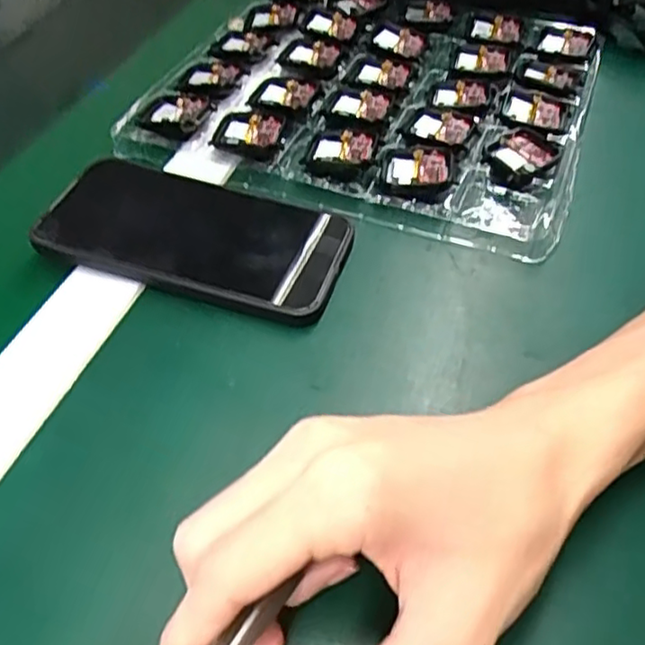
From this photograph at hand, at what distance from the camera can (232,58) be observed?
1.604ft

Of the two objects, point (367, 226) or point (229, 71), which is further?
point (229, 71)

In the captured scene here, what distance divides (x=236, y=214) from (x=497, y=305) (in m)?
0.15

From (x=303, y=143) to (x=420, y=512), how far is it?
29.2 cm

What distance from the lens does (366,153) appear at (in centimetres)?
40.4

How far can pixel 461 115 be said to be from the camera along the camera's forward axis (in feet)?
1.42

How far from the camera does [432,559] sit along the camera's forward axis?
0.20 metres

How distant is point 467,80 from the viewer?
1.520 feet

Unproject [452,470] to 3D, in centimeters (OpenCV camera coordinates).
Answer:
(4.2, 4.8, 21.2)

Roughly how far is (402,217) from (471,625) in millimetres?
236

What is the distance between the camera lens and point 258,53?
489 mm

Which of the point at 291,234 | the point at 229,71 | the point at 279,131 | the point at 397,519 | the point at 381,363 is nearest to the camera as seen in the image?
the point at 397,519

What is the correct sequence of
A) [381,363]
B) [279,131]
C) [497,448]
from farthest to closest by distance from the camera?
[279,131], [381,363], [497,448]

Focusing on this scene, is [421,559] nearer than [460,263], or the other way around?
[421,559]

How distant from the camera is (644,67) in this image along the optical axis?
1.664 feet

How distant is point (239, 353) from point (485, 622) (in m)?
0.17

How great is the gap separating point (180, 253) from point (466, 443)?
198mm

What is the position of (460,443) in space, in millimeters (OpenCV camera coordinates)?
(47, 41, 225)

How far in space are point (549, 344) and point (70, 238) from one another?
0.26 metres

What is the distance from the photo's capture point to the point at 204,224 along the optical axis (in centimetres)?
37.4

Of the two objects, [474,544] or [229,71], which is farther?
[229,71]

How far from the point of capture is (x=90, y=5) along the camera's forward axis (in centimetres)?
97.1

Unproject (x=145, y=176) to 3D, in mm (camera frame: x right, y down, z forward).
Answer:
(-103, -85, 396)
